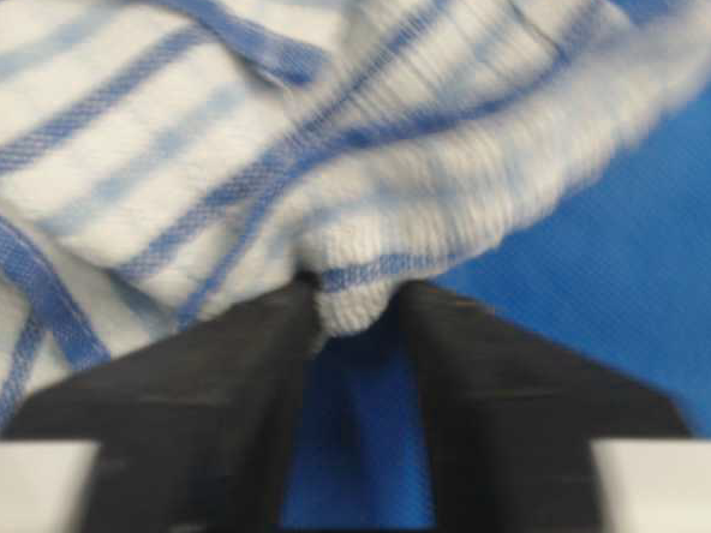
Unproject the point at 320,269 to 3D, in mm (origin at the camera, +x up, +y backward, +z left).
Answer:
(-1, -135, 6)

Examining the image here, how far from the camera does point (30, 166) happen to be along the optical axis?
0.441ft

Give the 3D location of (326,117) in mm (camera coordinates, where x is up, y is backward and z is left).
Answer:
(29, -149, 6)

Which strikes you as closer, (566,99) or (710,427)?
(710,427)

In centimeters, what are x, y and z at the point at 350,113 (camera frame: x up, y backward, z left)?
(3.0, -14.9, 0.1)

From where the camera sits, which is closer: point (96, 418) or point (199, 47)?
point (96, 418)

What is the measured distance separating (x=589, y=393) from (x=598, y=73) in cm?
8.1

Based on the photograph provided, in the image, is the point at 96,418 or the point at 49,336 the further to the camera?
the point at 49,336

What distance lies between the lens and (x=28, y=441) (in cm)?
9.0

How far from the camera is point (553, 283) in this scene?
16.3 cm

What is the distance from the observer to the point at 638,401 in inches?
3.65

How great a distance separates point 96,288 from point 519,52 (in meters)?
0.10

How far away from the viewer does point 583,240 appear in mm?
164

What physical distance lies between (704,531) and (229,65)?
0.11 meters

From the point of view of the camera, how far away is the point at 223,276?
13.7 centimetres

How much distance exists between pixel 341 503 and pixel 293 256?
0.173 feet

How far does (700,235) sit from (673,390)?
83 millimetres

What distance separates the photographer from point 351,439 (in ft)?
0.51

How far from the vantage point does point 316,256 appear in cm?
13.5

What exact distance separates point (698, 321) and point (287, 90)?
0.10 m

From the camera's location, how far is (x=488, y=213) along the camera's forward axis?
0.14 m
